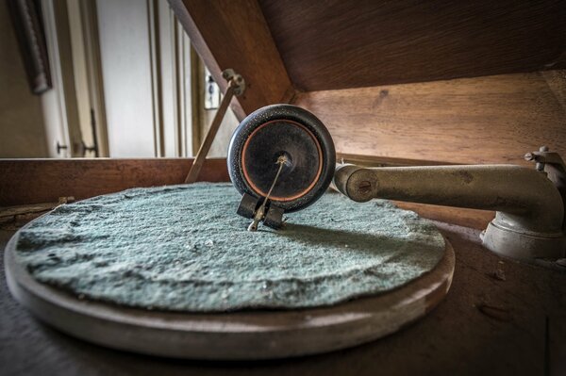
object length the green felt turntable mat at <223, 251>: 0.311 meters
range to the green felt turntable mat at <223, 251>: 0.247 meters
